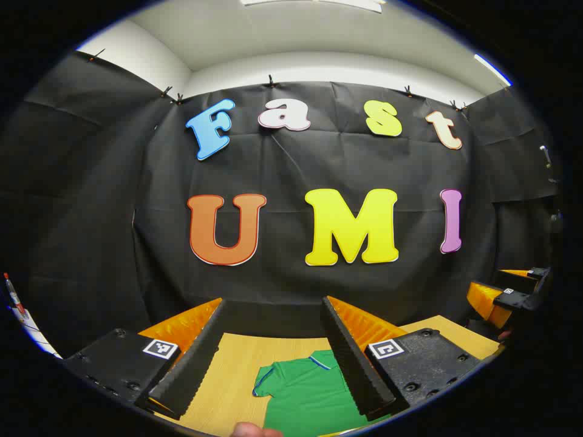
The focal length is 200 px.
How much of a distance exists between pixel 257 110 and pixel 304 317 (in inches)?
38.82

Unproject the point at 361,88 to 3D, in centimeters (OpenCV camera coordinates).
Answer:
(36.8, -74.2, 72.3)

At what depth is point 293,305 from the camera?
59.9 centimetres

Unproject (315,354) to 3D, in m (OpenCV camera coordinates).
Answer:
(0.083, 0.476, 0.456)

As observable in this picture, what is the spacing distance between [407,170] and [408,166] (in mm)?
23

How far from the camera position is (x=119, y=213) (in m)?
0.526

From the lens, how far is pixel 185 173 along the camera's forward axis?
70.9 cm

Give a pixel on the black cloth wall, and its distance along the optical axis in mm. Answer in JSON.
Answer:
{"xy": [281, 291], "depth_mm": 608}

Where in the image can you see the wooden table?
(232, 370)

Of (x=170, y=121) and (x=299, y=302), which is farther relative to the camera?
(x=170, y=121)

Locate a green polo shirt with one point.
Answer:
[305, 391]

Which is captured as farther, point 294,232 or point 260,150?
point 260,150

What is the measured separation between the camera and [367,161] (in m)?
0.668

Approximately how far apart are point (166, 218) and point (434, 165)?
114.9cm

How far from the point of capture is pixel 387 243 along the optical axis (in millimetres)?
614

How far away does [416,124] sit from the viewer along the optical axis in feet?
2.242

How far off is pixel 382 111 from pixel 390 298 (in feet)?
2.929

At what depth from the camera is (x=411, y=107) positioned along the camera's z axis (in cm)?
69.6

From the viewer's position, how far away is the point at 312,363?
16.14 inches

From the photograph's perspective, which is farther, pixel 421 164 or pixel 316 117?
pixel 316 117
